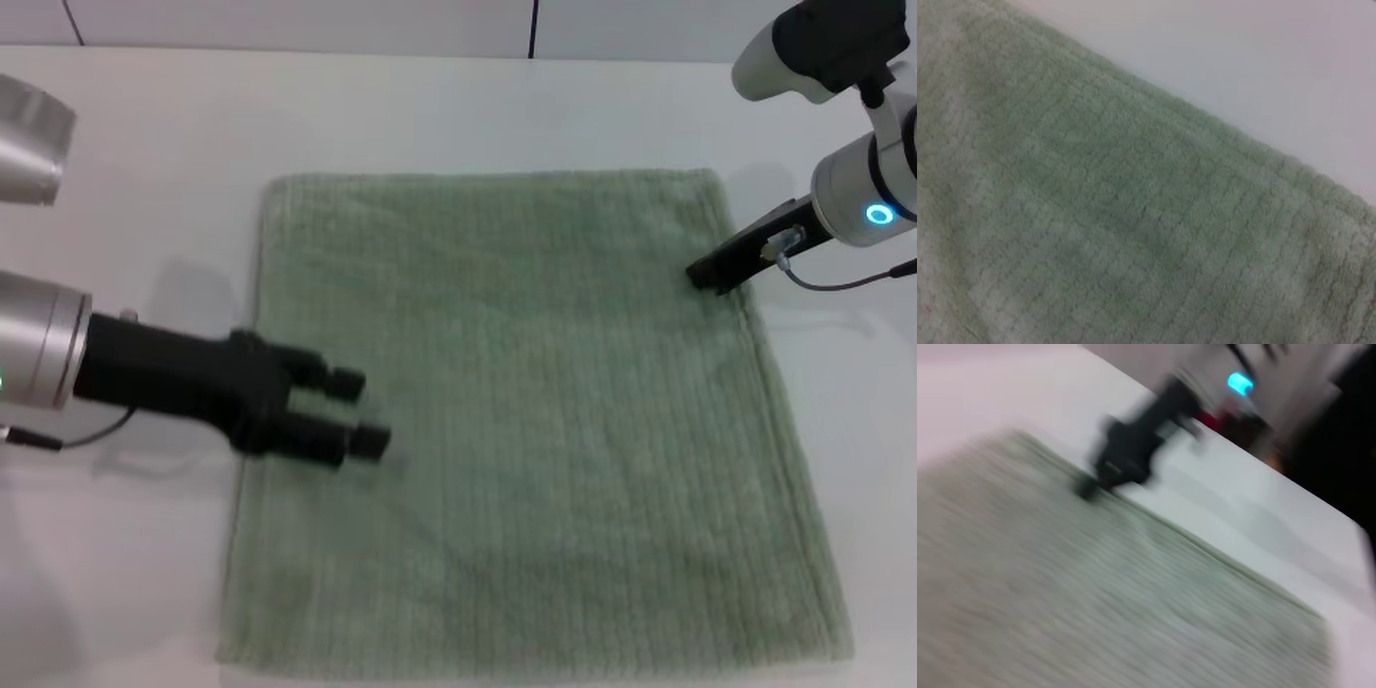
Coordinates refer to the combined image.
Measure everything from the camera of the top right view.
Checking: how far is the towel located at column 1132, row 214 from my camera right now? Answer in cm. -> 19.7 centimetres
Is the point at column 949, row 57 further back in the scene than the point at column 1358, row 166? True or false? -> true
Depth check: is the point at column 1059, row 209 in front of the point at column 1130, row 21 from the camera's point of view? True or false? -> true
